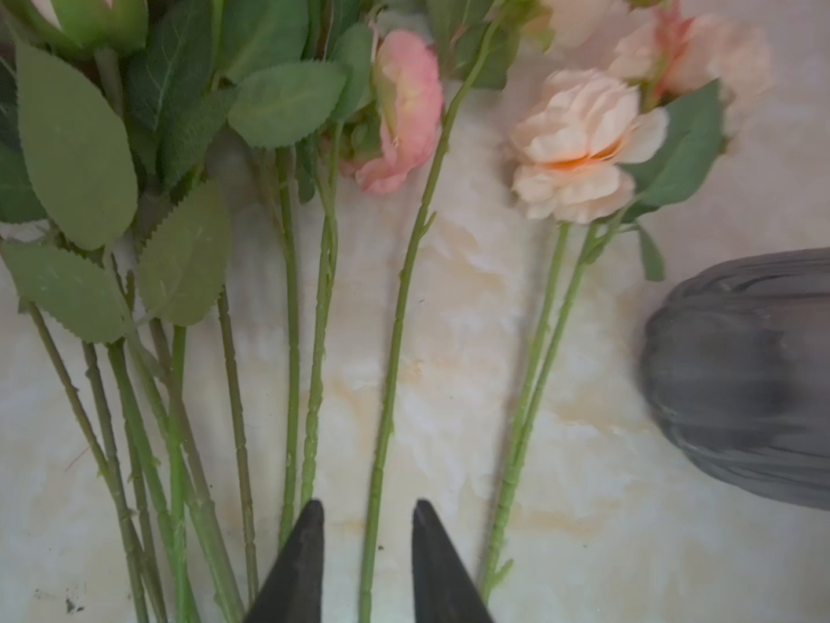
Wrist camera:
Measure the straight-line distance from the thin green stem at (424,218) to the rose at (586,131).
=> Around 80 millimeters.
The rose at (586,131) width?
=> Best guess: 55 millimeters.
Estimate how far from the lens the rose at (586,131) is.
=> Close to 174 millimeters.
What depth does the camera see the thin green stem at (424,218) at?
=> Close to 200 millimeters.
